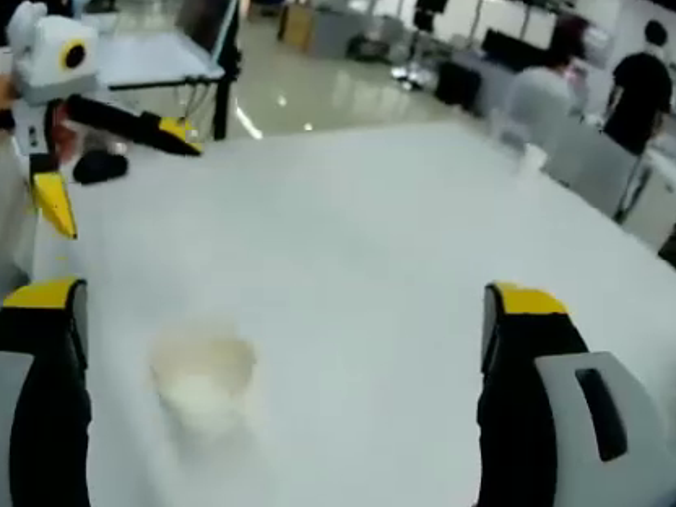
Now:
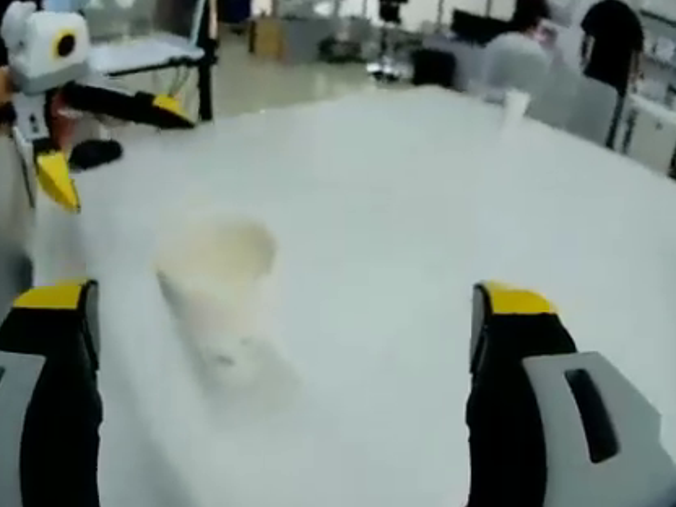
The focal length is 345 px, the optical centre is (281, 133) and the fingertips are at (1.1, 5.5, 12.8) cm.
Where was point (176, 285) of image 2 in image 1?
[164, 392]
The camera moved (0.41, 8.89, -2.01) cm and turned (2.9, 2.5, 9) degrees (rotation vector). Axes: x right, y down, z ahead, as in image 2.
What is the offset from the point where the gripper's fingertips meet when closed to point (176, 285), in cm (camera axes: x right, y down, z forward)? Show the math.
Match in image 1: (164, 392)
Lens distortion: too large to triangulate
Depth by eye ≈ 16.3 cm
Right of the camera ≈ -5.5 cm
Down from the camera ≈ 8.0 cm
Offset = (right, down, depth) - fingertips = (-5.5, 8.0, 16.3) - (1.1, 5.5, 12.8) = (-6.6, 2.5, 3.5) cm
Between the fingers? no
